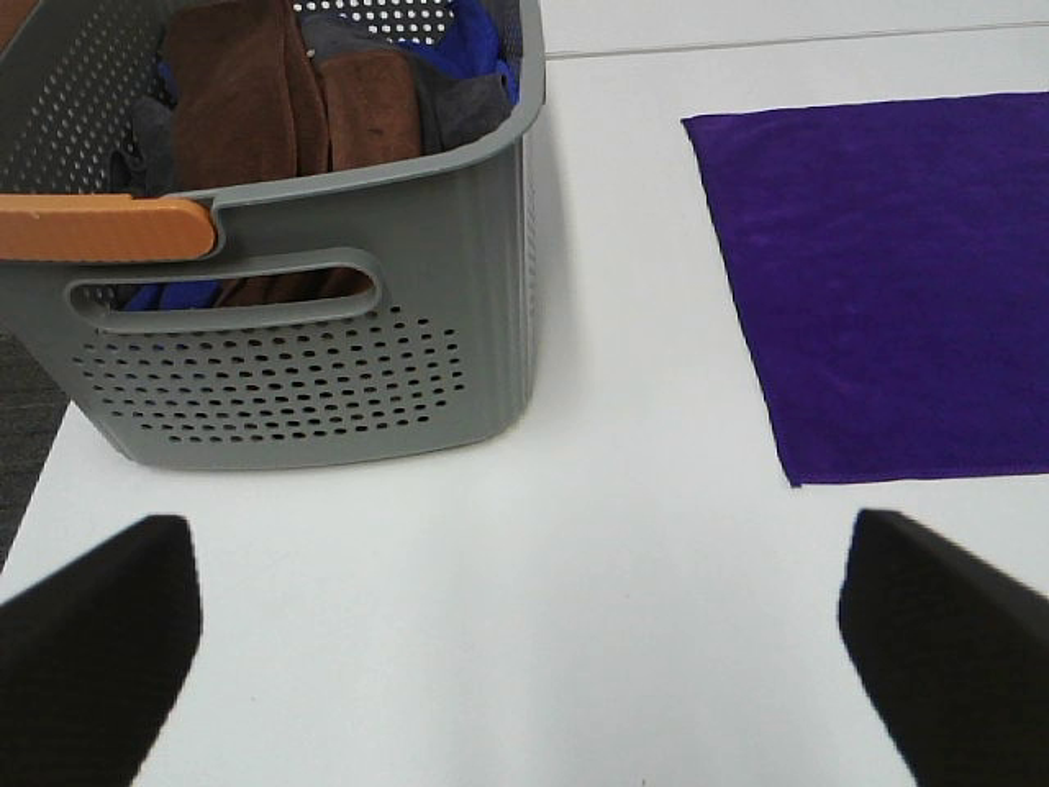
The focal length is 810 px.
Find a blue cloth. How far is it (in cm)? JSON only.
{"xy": [477, 33], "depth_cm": 54.3}
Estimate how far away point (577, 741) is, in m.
0.340
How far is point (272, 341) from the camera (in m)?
0.349
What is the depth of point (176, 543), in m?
0.113
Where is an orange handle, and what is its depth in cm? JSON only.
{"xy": [99, 227], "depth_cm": 28.3}
